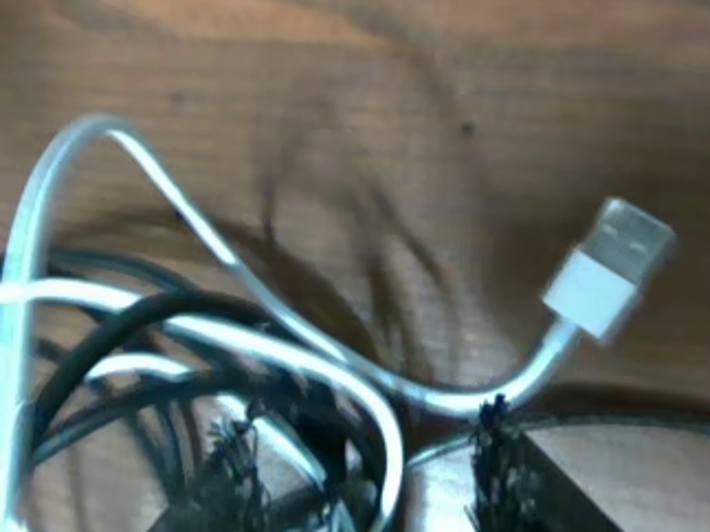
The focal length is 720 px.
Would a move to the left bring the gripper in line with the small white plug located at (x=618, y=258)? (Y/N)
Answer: N.
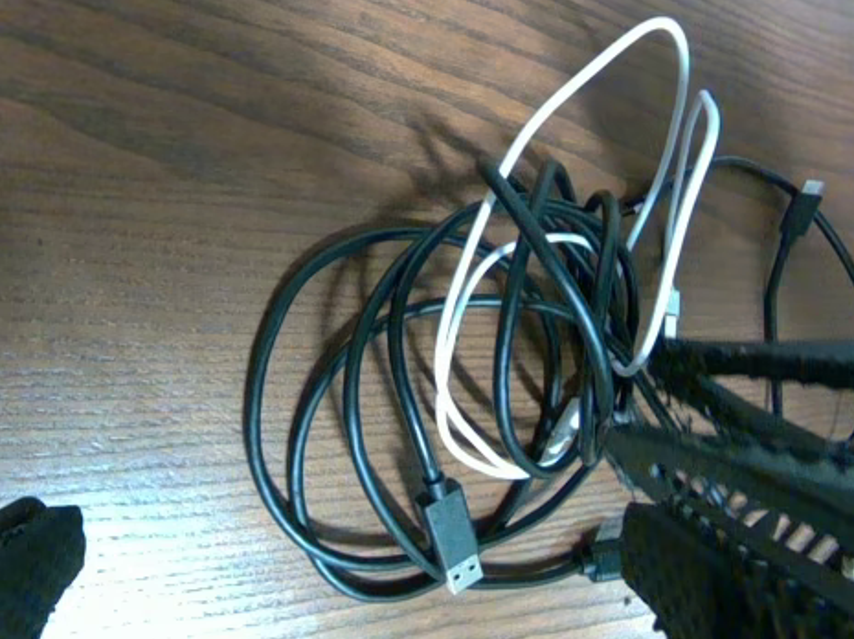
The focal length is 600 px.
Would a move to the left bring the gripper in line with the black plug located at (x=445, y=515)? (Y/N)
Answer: N.
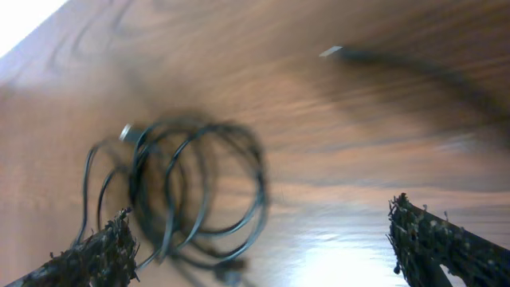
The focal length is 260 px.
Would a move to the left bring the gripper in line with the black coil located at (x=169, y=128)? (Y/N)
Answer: Y.
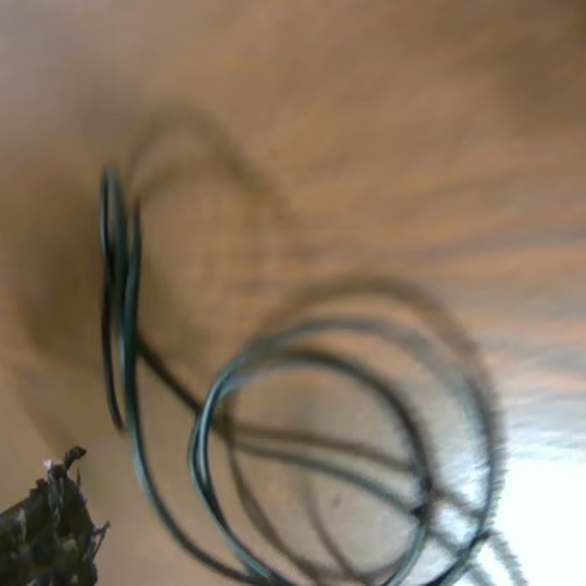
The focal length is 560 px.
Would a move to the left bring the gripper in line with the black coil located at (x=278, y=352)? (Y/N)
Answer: Y.
